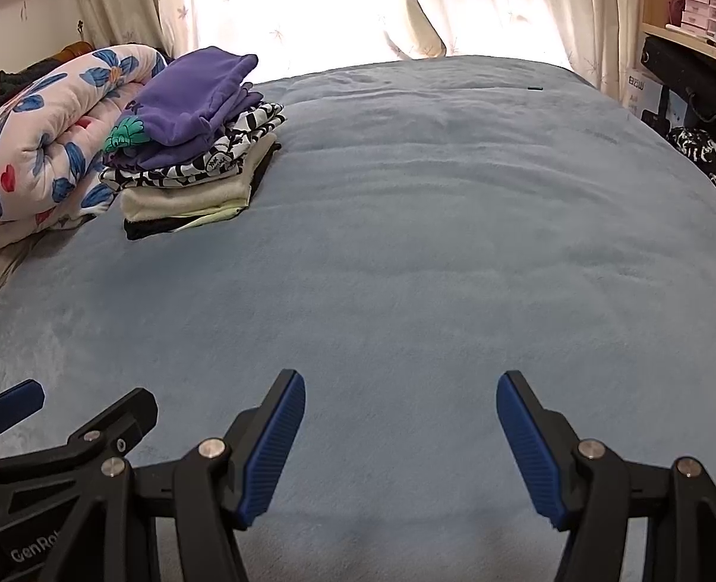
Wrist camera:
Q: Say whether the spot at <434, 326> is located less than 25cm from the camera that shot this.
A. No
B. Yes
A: A. No
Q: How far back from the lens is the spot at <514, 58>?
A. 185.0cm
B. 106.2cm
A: B. 106.2cm
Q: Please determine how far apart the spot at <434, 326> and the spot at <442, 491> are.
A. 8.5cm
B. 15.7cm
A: B. 15.7cm
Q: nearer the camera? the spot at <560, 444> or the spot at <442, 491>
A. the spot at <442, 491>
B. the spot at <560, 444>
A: B. the spot at <560, 444>
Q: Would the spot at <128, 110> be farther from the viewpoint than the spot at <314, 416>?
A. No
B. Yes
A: B. Yes
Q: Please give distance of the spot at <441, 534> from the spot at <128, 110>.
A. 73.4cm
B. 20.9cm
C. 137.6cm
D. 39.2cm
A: A. 73.4cm
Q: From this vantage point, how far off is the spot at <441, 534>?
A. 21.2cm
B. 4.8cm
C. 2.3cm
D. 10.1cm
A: A. 21.2cm
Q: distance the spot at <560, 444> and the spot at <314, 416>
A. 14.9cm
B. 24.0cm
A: B. 24.0cm
